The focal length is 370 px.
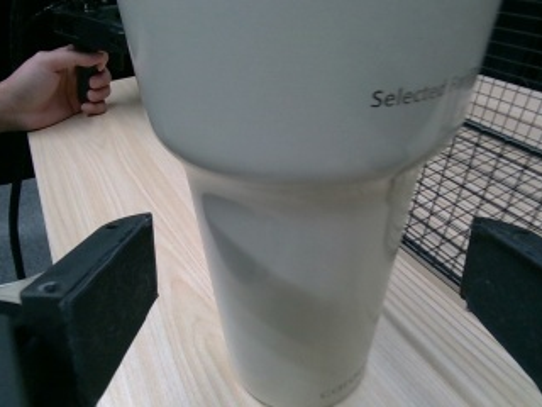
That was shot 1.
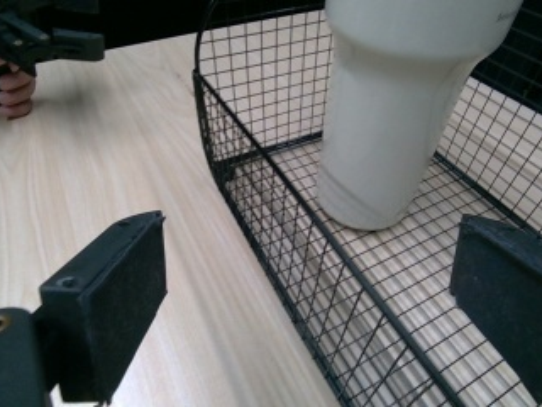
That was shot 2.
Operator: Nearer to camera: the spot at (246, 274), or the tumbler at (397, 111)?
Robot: The tumbler at (397, 111)
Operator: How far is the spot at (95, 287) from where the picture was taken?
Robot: Around 6.4 centimeters
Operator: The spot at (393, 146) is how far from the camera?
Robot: Around 22.5 centimeters
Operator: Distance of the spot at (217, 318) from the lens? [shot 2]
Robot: Around 24.3 centimeters
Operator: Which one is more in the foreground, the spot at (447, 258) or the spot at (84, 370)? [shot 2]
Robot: The spot at (84, 370)
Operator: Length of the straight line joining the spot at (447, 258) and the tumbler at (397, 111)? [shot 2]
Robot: Around 13.3 centimeters
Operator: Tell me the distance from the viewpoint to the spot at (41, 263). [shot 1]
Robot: Around 119.2 centimeters
